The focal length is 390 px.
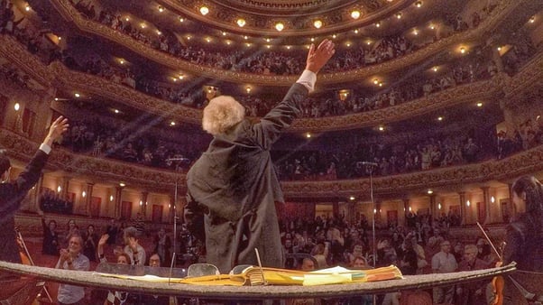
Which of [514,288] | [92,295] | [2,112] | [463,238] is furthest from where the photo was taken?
[463,238]

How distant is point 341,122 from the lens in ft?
82.2

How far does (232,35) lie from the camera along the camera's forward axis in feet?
93.1

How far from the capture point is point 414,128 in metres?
25.2

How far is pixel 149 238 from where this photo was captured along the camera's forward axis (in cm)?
2062

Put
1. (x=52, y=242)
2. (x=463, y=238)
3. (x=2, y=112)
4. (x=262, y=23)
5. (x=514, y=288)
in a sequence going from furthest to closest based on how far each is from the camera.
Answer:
(x=262, y=23)
(x=463, y=238)
(x=2, y=112)
(x=52, y=242)
(x=514, y=288)

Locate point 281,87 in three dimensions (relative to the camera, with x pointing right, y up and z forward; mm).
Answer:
(713, 4432, 26938)

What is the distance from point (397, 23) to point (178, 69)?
14.6 meters

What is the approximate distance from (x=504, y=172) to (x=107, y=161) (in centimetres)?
1945

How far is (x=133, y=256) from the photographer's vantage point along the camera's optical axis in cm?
652

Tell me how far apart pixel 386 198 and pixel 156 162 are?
1431 centimetres

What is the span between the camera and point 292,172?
25.4m

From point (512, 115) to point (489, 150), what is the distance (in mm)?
1967

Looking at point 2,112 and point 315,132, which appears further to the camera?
point 315,132

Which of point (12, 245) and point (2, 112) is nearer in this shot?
point (12, 245)

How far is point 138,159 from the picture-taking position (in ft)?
74.1

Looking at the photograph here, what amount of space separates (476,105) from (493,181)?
4.23 metres

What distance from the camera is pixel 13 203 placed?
296cm

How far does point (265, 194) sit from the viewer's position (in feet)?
7.44

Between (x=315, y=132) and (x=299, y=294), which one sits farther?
(x=315, y=132)

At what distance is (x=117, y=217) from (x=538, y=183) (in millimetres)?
24252

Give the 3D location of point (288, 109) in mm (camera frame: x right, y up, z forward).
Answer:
(94, 243, 2219)

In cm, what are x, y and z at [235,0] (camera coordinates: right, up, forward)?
(-256, 1091, 2812)
